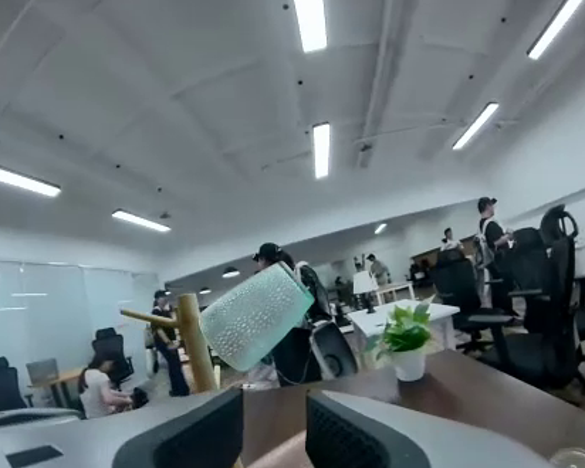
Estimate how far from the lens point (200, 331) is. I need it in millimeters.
186 mm
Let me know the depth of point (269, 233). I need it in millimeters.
4696 mm
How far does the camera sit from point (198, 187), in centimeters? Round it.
427 cm
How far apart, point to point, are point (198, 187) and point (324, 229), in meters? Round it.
2.75 m
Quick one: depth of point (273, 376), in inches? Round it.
99 in
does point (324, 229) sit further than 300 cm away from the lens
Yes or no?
yes
